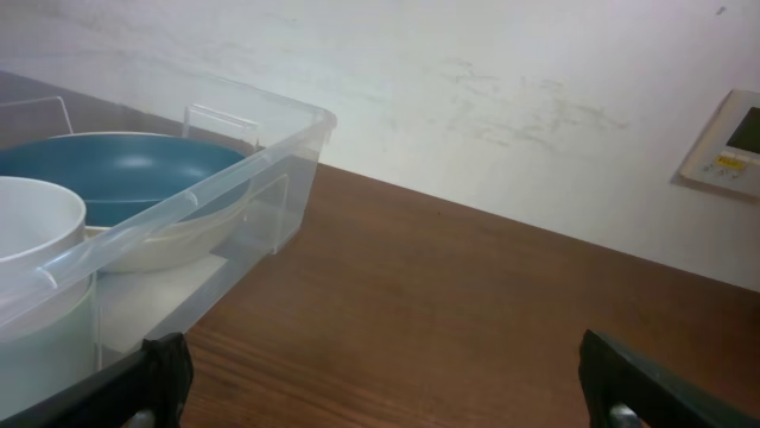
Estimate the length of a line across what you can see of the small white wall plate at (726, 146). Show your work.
Actual span: about 12.8 cm
Edge pixels: (717, 187), (741, 91)
Span in pixels = sqrt((741 - 717)^2 + (187 - 91)^2) = 99 px
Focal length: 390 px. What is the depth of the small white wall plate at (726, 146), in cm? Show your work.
Distance from the camera = focal length * actual span / span in pixels = 390 * 12.8 / 99 = 50.4 cm
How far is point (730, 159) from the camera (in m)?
0.515
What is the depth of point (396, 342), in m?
0.334
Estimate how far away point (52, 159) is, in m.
0.370
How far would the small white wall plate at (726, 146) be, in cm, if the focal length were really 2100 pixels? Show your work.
Distance from the camera = focal length * actual span / span in pixels = 2100 * 12.8 / 99 = 271.5 cm
